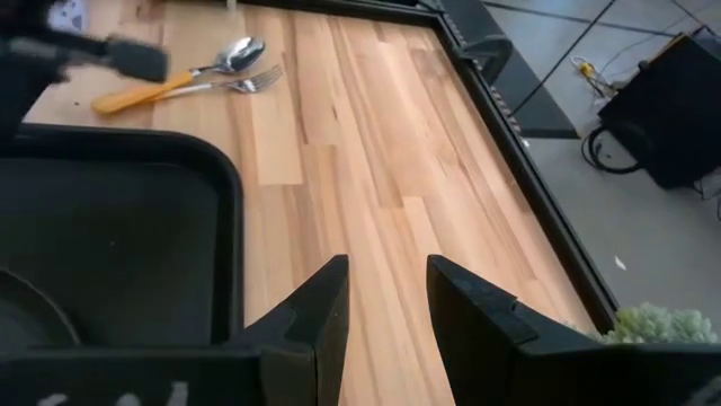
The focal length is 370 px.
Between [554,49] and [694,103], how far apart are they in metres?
1.03

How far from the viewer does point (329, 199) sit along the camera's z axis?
0.34 metres

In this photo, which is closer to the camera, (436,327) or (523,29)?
(436,327)

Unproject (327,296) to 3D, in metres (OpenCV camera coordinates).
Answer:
(-0.006, 0.019, 0.076)

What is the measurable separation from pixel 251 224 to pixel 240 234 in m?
0.03

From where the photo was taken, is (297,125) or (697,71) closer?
(297,125)

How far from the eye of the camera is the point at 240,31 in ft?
1.48

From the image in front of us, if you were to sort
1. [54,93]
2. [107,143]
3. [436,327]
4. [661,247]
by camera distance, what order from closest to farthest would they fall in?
[436,327] → [107,143] → [54,93] → [661,247]

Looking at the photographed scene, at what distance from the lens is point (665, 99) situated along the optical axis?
1.77 meters

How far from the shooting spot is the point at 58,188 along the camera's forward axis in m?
0.28

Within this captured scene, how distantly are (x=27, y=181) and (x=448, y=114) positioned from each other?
0.43 meters

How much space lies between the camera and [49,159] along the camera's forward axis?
0.954 ft

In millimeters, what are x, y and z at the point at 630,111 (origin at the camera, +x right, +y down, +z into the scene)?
(1442, -502, 1915)

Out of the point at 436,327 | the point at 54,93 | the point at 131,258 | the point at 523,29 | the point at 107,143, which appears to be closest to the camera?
the point at 436,327

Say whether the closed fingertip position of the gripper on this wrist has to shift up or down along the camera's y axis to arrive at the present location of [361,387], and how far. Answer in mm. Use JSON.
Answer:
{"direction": "down", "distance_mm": 110}

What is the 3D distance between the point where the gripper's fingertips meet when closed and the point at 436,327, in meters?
0.02

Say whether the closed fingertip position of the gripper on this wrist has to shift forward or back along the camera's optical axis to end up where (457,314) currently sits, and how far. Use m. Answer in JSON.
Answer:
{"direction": "back", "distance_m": 0.028}

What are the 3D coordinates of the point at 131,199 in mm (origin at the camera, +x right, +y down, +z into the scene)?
(-183, -5, 292)

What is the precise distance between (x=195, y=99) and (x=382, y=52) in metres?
0.26

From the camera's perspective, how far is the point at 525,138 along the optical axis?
1818 mm

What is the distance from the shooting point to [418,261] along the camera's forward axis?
330 mm

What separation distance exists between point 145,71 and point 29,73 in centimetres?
5.9

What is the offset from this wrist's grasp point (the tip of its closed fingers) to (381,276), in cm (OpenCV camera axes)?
(0.9, 4.2, 20.2)

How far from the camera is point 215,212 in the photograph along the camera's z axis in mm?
304

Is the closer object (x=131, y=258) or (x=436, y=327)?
(x=436, y=327)

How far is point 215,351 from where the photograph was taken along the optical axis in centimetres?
3.4

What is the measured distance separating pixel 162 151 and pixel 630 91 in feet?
7.62
